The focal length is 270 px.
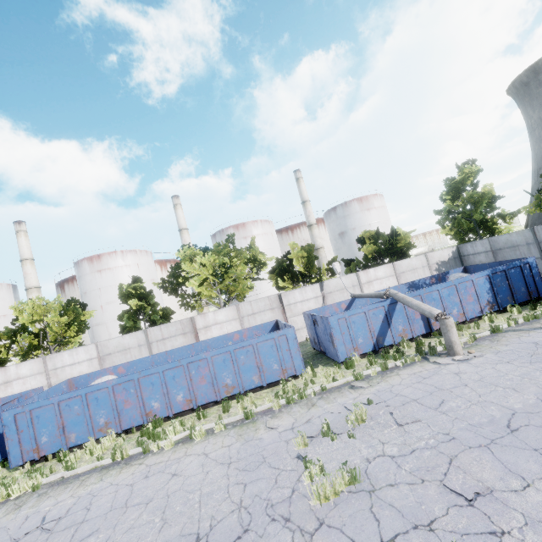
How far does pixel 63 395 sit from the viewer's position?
10.5 meters

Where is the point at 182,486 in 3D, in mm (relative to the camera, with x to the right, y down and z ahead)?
(-2200, 5359, 6738)

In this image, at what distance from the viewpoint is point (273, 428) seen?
328 inches

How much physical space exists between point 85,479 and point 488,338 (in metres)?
15.1

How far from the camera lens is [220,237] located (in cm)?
5075

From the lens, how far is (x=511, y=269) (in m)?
13.9

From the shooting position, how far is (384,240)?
2483 cm

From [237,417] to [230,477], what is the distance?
2959 mm

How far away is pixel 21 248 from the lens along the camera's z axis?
43.8 metres

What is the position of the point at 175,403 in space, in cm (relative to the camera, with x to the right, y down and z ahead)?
(-391, 544, 1112)

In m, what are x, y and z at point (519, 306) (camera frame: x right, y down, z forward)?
(11.75, 1.66, 12.81)

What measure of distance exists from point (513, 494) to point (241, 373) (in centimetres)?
895

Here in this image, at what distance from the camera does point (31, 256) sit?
44531mm

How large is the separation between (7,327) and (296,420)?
23641 millimetres

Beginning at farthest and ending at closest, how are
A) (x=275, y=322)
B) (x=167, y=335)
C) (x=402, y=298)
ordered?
(x=167, y=335)
(x=275, y=322)
(x=402, y=298)

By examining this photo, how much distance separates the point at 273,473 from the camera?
6.32 metres

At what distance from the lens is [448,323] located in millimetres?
10102

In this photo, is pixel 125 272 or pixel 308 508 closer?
pixel 308 508

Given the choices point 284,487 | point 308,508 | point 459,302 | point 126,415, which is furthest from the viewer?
point 459,302

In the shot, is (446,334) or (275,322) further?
(275,322)

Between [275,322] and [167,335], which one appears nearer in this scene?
[275,322]

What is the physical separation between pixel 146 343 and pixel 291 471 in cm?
1420

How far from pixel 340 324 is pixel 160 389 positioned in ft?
26.7
